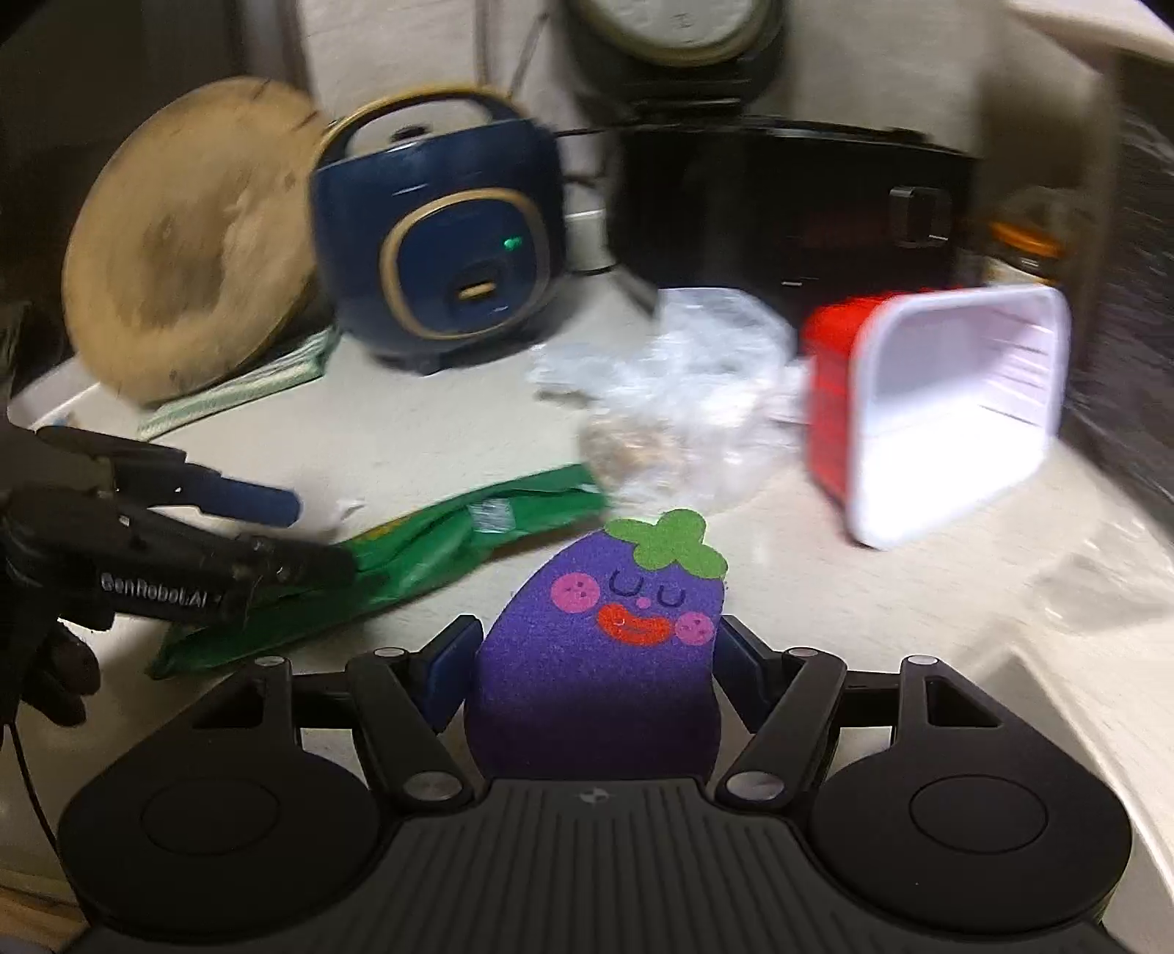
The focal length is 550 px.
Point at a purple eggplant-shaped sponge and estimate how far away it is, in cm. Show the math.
Position in the image: (610, 639)
Opposite edges: (482, 643), (714, 648)
Size in pixels = √((714 - 482)² + (648 - 643)²) = 232 px
Real size ≈ 5.3 cm
Depth = focal length × real size / size in pixels = 550 × 5.3 / 232 = 12.6 cm
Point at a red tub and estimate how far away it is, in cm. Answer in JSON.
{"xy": [940, 412], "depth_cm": 28.5}
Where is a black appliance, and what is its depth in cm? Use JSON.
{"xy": [793, 206], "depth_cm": 27.2}
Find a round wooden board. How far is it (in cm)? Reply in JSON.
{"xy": [184, 243], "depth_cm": 40.2}
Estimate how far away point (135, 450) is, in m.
0.176
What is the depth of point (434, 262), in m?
0.339
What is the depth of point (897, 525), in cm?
24.2
